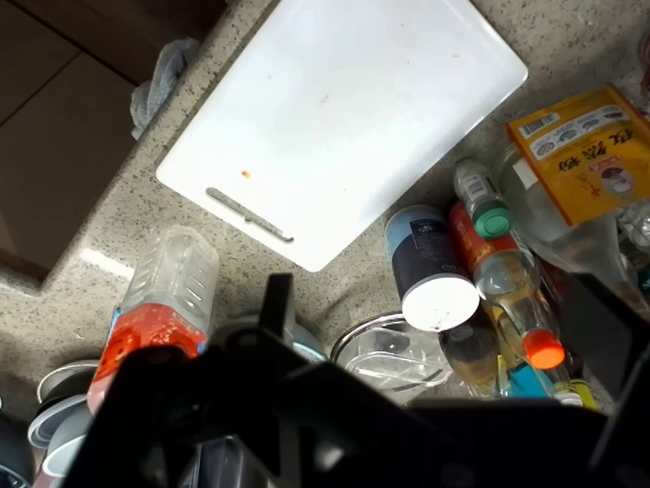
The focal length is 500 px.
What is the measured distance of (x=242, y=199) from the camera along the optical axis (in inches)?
24.44

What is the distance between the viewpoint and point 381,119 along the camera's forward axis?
0.565 metres

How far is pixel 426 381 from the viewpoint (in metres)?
0.802

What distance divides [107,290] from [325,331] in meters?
0.322

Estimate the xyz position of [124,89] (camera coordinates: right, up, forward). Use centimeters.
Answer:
(-50.0, 38.6, 126.2)

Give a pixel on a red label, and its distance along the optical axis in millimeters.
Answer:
[149,328], 483 millimeters

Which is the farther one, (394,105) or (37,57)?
(37,57)

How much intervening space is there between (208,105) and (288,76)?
0.094 m

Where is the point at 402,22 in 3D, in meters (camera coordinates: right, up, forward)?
(0.078, 0.223, 0.502)

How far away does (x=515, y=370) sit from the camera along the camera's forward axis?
62.9 centimetres

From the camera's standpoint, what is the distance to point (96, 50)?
4.263ft

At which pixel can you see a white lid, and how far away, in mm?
[441, 304], 561 mm

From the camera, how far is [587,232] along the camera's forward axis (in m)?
0.492

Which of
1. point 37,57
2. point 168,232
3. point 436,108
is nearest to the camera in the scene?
point 436,108

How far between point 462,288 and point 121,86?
3.472 feet

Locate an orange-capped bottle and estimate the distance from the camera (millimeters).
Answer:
[512,285], 521 millimeters

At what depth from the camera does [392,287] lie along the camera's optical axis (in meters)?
0.735

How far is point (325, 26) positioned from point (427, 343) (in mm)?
465

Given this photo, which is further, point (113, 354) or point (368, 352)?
point (368, 352)

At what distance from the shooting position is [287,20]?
497mm
